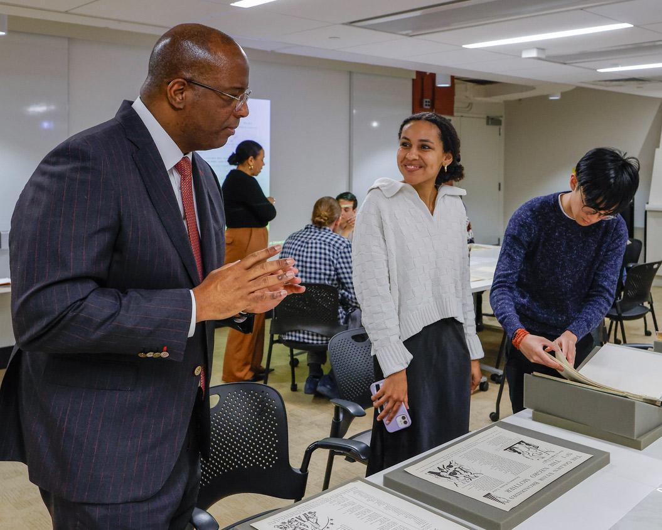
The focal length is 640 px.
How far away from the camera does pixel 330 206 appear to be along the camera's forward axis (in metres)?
4.67

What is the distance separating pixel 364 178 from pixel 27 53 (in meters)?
4.30

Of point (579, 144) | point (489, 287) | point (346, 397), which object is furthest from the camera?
point (579, 144)

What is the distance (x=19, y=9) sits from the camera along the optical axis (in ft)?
14.5

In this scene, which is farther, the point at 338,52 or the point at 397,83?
the point at 397,83

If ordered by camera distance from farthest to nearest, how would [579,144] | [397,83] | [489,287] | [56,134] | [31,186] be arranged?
[579,144], [397,83], [56,134], [489,287], [31,186]

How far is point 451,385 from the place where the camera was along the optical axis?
7.09 feet

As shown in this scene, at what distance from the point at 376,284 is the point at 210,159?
16.5 feet

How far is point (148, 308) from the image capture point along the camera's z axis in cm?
115

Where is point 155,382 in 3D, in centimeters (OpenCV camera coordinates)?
(-34, 23, 126)

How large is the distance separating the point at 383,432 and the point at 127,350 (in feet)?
4.02

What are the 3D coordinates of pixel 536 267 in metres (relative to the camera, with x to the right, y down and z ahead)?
(0.73, 0.01, 2.27)

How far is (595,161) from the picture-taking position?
6.77 ft

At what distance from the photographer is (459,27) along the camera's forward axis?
4816 mm

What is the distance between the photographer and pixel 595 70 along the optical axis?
23.4ft

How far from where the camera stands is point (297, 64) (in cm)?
755

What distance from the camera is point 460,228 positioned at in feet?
7.41

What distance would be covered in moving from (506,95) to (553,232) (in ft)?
28.4

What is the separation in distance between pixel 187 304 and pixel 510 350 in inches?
62.6

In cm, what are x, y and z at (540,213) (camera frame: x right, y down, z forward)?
(73, -18, 225)

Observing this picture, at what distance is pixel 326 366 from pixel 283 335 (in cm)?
105

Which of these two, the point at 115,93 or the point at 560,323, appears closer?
the point at 560,323

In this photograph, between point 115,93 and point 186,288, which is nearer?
point 186,288
